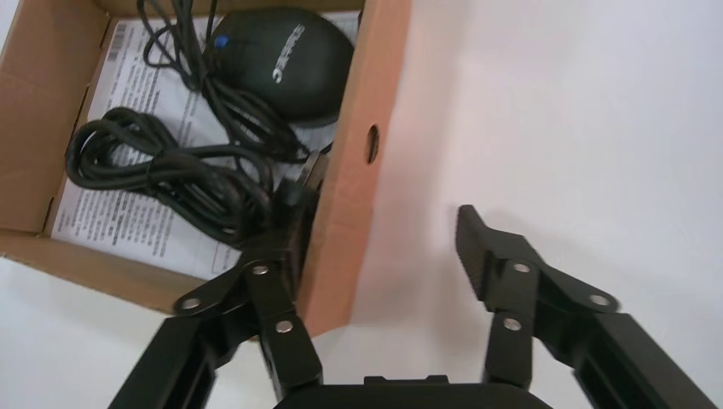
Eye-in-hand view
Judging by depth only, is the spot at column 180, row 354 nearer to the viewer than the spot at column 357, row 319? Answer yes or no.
yes
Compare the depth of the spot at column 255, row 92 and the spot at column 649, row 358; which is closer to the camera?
the spot at column 649, row 358
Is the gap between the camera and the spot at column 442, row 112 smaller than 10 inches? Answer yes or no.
yes
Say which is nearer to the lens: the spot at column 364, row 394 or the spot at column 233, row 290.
the spot at column 364, row 394
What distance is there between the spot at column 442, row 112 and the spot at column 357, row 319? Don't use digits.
five inches
